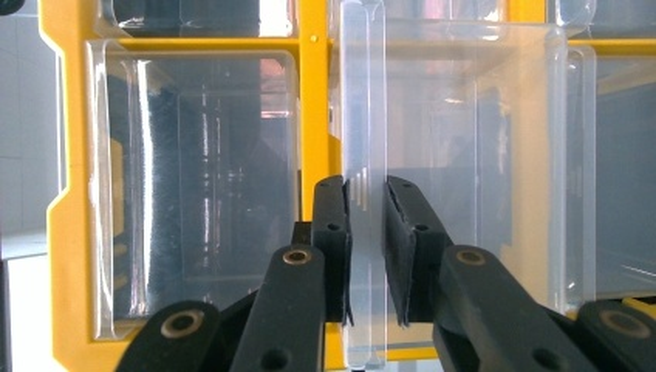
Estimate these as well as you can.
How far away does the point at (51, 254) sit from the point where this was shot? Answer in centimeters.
12.7 cm
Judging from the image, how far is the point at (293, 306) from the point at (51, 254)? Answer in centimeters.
12.0 cm
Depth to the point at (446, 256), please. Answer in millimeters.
73 mm
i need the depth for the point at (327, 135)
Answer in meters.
0.141 m
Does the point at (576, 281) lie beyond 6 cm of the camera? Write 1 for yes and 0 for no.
1
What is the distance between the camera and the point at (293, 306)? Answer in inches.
2.3 in
